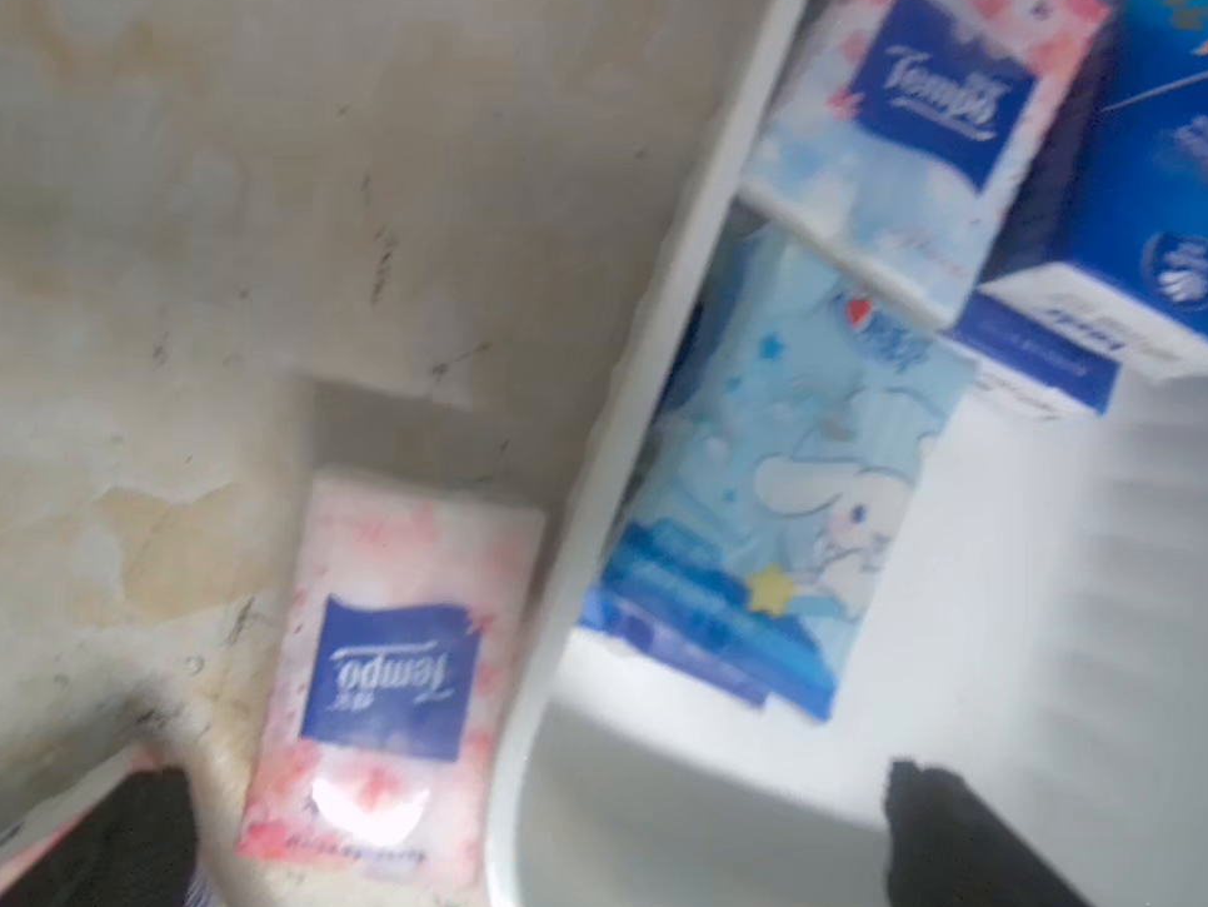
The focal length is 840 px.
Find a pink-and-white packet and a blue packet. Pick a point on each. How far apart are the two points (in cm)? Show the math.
Pink-and-white packet: at (397, 667), depth ≈ 17.4 cm
Blue packet: at (813, 390), depth ≈ 15.5 cm
Offset in the image plane ≈ 9.7 cm
Depth offset = 17.4 − 15.5 = 1.9 cm
Total distance = √(offset in the image plane² + depth offset²) = √(9.7² + 1.9²) = 9.9 cm
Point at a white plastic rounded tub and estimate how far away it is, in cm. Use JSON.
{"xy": [1138, 573], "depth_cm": 21.9}
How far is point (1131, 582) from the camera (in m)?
0.220
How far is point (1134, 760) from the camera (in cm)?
20.1
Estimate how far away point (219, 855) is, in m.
0.194
